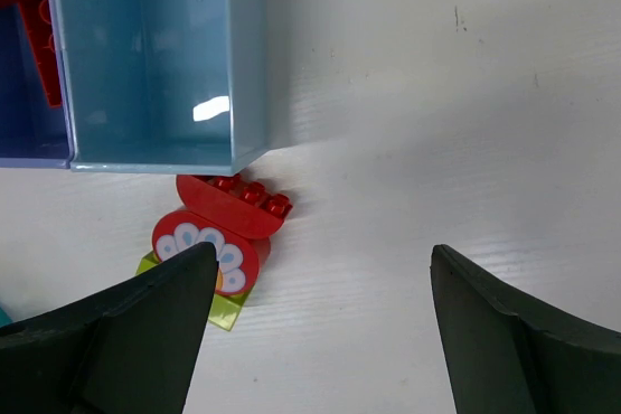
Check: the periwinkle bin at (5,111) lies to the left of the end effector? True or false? True.
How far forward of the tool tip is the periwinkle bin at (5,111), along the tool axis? Approx. 10.9 centimeters.
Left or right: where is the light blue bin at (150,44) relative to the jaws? Left.
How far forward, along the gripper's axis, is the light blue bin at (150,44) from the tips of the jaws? Approx. 14.4 centimeters.
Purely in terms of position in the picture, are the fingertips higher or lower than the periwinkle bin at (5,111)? Lower.
